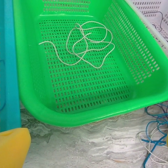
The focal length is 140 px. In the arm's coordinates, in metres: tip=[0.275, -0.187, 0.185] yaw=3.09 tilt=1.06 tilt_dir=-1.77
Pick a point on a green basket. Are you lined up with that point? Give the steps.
Green basket: at (87, 117)
Where the gripper would land if lowered vertically: (73, 159)
Gap right in the image ≈ 0.005 m
Gap up in the image ≈ 0.039 m
Image right, in the arm's axes = (cos(yaw), sin(yaw)) = (cos(3.09), sin(3.09)) = (-0.999, 0.052)
Image up, in the arm's axes = (-sin(yaw), cos(yaw)) = (-0.052, -0.999)
Move = gap right × image right + gap up × image up = 0.005 × (-0.999, 0.052) + 0.039 × (-0.052, -0.999) = (-0.007, -0.039) m
Target = tip + move = (0.275, -0.187) + (-0.007, -0.039) = (0.268, -0.226) m
Distance to move = √((-0.007)² + (-0.039)²) = 0.040 m
Lined up (within 0.02 m)? 0.040 ≥ 0.02, so no
